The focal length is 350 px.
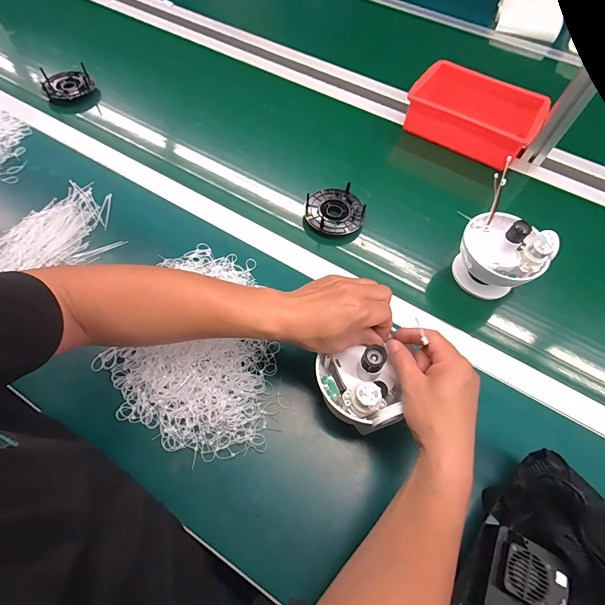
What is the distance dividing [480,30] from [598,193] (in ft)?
2.112

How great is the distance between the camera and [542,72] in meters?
0.981

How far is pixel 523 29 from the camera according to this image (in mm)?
947

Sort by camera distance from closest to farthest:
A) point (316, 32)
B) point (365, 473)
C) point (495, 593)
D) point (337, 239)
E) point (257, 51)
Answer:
point (495, 593) < point (365, 473) < point (337, 239) < point (257, 51) < point (316, 32)

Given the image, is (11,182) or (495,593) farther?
(11,182)

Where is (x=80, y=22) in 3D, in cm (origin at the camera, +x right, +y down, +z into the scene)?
(-59.8, -75.2, 93.3)

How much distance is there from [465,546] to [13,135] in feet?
3.137

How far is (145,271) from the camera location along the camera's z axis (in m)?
0.349

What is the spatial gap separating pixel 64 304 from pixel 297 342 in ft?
0.729

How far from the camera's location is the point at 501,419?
0.447 meters

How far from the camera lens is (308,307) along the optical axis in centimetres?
35.5

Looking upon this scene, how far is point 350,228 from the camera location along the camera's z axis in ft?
1.877

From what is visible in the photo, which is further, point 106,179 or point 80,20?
point 80,20

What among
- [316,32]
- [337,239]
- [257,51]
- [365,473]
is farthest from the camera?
[316,32]

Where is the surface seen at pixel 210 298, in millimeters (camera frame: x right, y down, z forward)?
(-93, -4, 348)

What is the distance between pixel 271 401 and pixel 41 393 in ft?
0.927

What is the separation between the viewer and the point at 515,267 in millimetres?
480

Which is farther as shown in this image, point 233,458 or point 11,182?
point 11,182

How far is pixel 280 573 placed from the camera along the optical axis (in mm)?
352

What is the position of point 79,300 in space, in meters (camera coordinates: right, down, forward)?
(-0.210, -0.001, 0.326)

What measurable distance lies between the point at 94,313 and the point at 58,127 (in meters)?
0.615

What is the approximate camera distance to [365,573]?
0.299 metres

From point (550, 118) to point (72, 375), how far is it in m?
0.871
